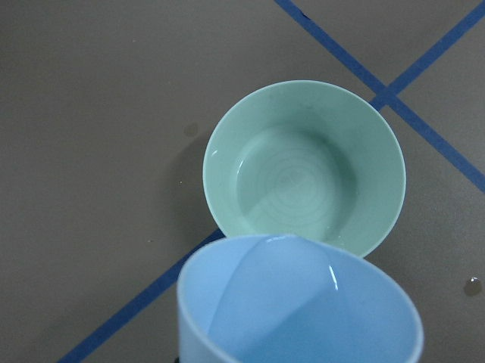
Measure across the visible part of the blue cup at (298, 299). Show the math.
Real span ≈ 8.6 cm
Endpoints: (177, 299), (409, 299)
Apparent span = 409 − 177 = 232 px
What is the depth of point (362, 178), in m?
0.240
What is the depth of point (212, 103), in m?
0.274
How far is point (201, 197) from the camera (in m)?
0.256
